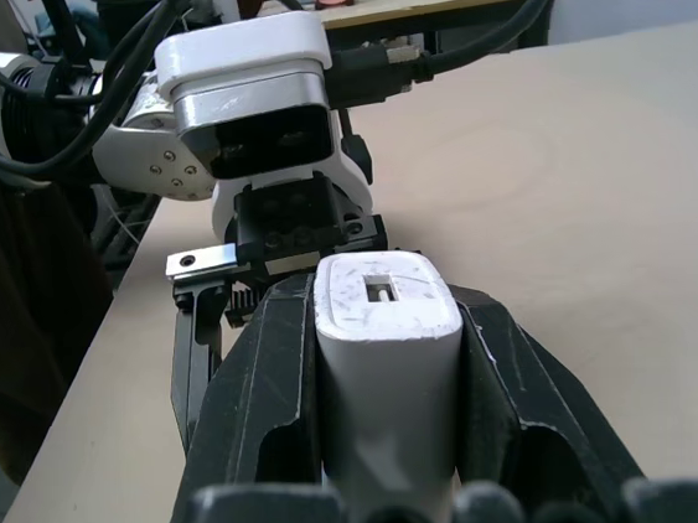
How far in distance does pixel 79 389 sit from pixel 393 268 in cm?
18.5

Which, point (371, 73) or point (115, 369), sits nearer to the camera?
point (371, 73)

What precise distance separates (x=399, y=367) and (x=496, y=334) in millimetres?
16

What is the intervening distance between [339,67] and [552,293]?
5.79 inches

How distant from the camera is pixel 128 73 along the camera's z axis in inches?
5.35

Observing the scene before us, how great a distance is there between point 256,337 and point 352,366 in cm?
1.5

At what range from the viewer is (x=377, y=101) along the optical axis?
145 millimetres

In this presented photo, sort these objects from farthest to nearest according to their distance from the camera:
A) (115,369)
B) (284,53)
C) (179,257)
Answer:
(115,369) > (179,257) > (284,53)

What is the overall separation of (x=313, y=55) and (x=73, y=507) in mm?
162

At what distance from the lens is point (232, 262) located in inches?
6.11

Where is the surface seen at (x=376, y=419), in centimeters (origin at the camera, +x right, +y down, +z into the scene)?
(0.4, 2.3, 7.1)

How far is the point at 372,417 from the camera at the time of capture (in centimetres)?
7.1

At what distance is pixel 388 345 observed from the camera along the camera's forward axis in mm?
67

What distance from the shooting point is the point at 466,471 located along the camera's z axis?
73 mm

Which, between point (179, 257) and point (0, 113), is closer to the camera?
point (179, 257)

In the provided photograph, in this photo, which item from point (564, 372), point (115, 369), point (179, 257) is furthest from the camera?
point (115, 369)

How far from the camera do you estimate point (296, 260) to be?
0.156 m

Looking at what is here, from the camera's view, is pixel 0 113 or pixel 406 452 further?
pixel 0 113

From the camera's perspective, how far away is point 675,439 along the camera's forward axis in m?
0.160

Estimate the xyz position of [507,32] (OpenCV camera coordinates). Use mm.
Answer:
(49, -71, 151)

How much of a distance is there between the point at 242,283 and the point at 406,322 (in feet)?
0.333

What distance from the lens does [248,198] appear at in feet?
0.545

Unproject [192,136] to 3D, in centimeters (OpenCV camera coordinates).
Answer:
(-4.0, -3.2, 12.4)
